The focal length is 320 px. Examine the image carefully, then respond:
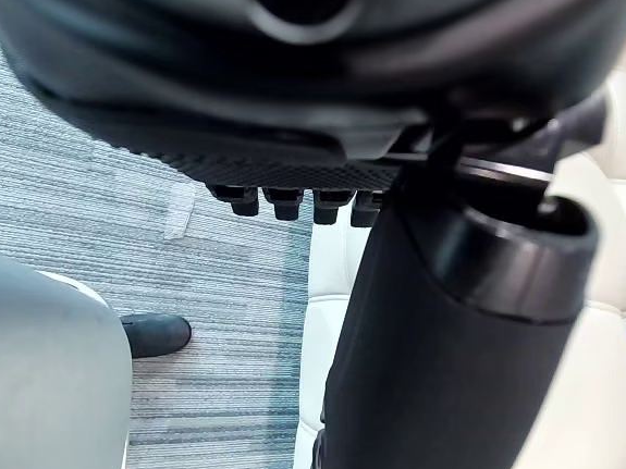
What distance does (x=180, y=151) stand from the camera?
2.37 inches

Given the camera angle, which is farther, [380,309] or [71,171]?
[71,171]

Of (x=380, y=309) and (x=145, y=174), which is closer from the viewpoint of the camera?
(x=380, y=309)

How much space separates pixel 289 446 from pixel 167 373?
248 mm

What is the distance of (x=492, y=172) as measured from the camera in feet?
0.16

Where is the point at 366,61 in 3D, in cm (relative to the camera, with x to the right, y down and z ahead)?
(0.7, -2.2, 4.2)

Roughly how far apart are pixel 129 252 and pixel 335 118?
1.887 feet

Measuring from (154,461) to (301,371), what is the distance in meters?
0.26

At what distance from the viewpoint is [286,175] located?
7.5cm

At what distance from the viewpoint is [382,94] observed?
0.05m

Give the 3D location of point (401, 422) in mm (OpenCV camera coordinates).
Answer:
(15, 33, 54)

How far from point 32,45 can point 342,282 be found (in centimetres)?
45.1

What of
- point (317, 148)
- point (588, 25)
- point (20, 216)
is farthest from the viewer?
point (20, 216)

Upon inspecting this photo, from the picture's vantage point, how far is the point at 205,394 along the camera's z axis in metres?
0.52

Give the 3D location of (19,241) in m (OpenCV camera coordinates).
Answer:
(-0.437, 0.010, 0.485)

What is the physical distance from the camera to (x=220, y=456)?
1.678 ft

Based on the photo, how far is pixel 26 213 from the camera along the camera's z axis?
1.629 ft

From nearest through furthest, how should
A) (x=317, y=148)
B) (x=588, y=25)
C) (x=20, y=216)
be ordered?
(x=588, y=25), (x=317, y=148), (x=20, y=216)

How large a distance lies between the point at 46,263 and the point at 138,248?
12.5 cm

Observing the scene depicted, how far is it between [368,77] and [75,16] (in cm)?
3.6

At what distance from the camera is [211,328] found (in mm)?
551

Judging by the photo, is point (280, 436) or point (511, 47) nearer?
point (511, 47)

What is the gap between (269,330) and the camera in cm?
58.4
